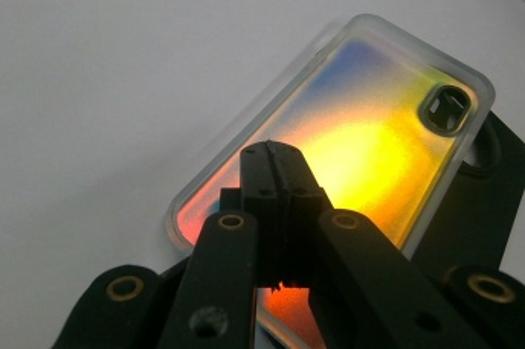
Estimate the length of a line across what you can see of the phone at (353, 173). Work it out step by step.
True size ≈ 8.7 cm
Opposite edges: (255, 118), (430, 216)
Size in the image = √((430 − 255)² + (216 − 118)²) = 201 px
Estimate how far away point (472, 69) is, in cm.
19.7
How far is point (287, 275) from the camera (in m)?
0.084
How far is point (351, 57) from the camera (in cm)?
16.9
